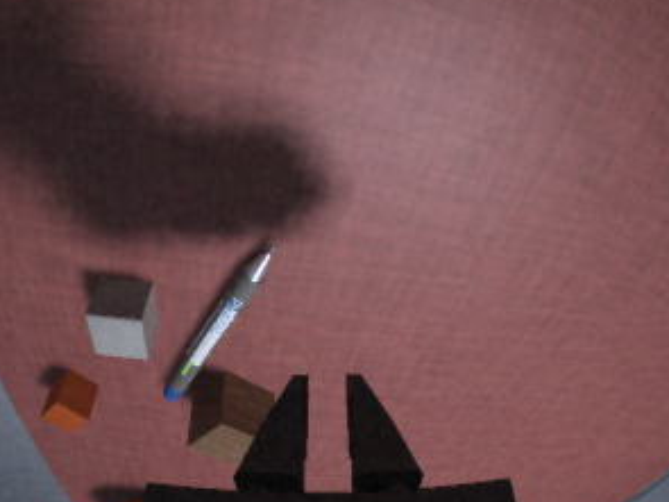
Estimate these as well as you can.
Checking: how far is the marker at (218,323) from my camera right now (mm)? Format: JSON
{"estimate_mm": 202}

Estimate depth: the block at (227,416). Answer in mm. Format: JSON
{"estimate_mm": 217}

Could you estimate how far the surface at (627,87) is from the camera (mm)? Format: JSON
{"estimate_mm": 158}

